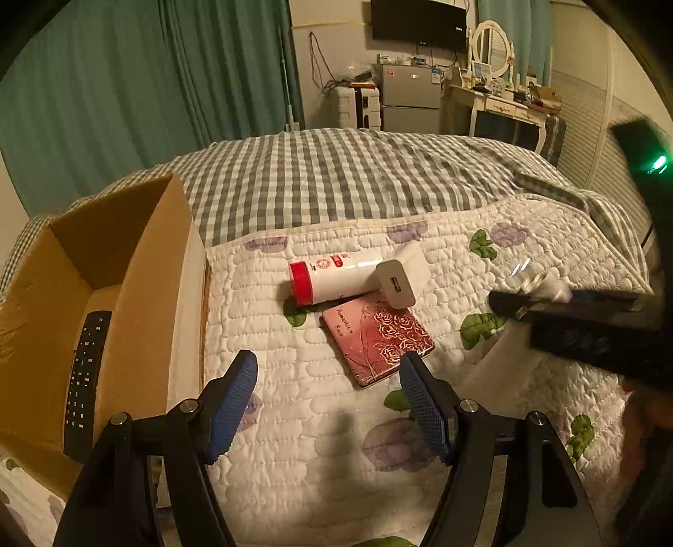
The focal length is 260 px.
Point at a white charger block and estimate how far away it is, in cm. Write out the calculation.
Position in the image: (403, 276)
Edges: (394, 251), (415, 303)
Apparent size = sqrt((415 - 394)**2 + (303 - 251)**2) = 56 px
True size ~ 4.3 cm
Depth = focal length * true size / apparent size = 260 * 4.3 / 56 = 20.0 cm
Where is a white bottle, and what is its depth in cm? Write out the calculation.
Position in the image: (337, 276)
Edges: (291, 286), (375, 267)
Apparent size = sqrt((375 - 291)**2 + (286 - 267)**2) = 86 px
True size ~ 6.8 cm
Depth = focal length * true size / apparent size = 260 * 6.8 / 86 = 20.6 cm
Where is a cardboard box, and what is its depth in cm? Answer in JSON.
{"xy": [127, 253], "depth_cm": 20.4}
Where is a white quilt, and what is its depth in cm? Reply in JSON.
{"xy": [323, 464], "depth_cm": 13.4}
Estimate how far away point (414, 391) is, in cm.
9.5
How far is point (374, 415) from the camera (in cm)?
15.4
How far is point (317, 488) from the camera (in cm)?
12.2
